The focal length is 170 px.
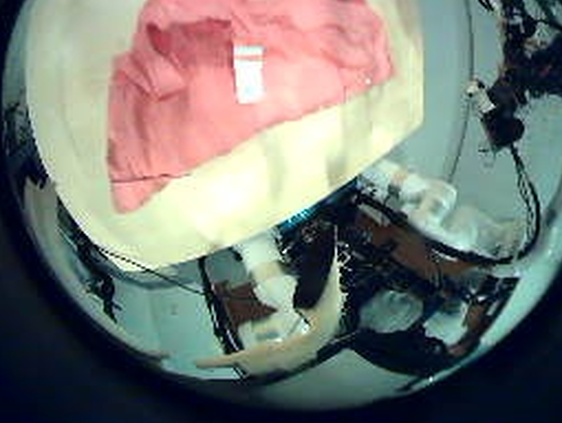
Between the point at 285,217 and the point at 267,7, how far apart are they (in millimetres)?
447

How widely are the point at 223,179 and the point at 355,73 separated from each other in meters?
0.362

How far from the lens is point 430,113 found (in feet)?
2.384

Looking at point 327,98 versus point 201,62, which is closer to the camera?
point 201,62

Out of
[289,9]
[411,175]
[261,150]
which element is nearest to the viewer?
[289,9]

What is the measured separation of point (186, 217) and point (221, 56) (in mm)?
314

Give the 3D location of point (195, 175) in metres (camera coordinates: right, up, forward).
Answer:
(-0.155, 0.050, 0.296)

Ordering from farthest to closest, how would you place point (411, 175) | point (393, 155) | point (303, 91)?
point (393, 155), point (411, 175), point (303, 91)

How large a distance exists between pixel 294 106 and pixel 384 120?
1.121 ft

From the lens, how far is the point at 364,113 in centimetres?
34.6

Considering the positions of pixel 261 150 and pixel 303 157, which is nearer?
pixel 261 150

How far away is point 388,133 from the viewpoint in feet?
1.448

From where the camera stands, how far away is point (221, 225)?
1.317ft

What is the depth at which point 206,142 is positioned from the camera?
205 millimetres

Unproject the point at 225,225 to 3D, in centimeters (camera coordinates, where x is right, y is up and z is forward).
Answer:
(-12.1, -3.9, 40.6)

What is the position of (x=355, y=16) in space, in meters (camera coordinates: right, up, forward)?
(0.152, 0.360, 0.146)

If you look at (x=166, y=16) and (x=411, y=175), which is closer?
(x=166, y=16)

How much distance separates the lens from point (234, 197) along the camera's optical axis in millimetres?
359

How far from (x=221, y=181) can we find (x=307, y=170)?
0.623 ft

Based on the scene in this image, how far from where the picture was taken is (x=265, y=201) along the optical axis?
39.9cm

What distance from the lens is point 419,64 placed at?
312 millimetres

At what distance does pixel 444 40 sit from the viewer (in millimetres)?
293

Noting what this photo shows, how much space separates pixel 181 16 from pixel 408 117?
0.732m
